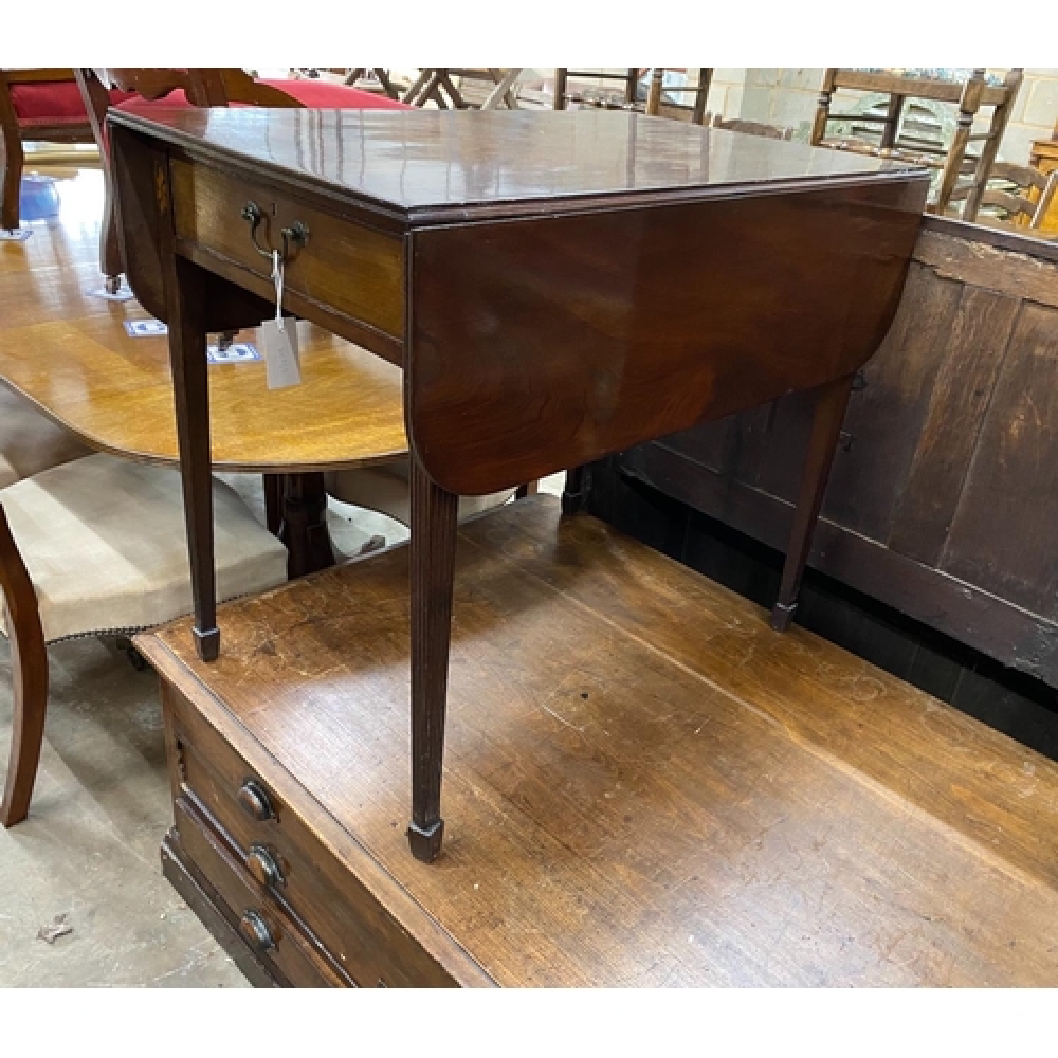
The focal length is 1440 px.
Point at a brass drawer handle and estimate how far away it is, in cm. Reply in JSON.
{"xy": [286, 233], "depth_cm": 157.4}
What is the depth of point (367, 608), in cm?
223.9
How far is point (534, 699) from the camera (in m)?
2.05
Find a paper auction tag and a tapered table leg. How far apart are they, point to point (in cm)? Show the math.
Paper auction tag: at (280, 337), depth: about 173.1 cm
Tapered table leg: at (430, 652), depth: about 162.8 cm
Gap across the image: about 41.5 cm
Depth gap = 173.1 - 162.8 = 10.3 cm
Distance = sqrt(gap across the image^2 + depth gap^2) = sqrt(41.5^2 + 10.3^2) = 42.8 cm
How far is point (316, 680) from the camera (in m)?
2.05
